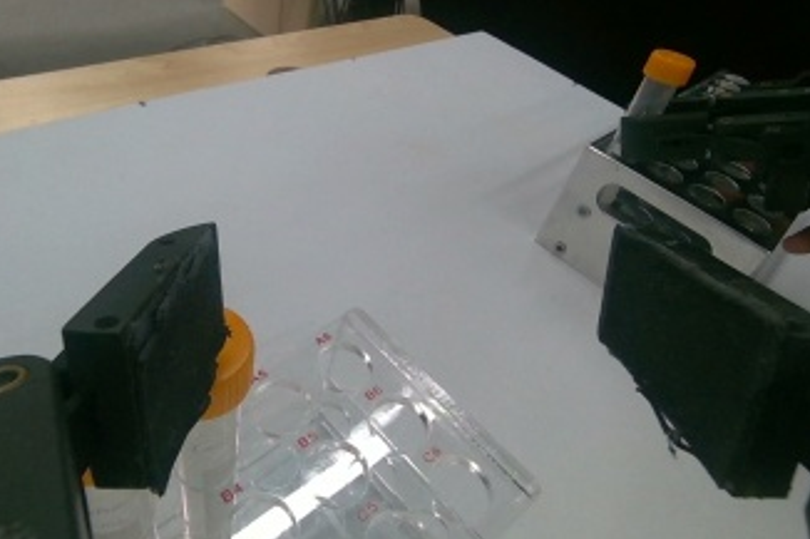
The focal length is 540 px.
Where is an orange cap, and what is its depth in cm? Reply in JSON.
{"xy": [234, 371], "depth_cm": 8.9}
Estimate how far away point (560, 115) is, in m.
0.48
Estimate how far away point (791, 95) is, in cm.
26.3
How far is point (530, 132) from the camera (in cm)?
45.1
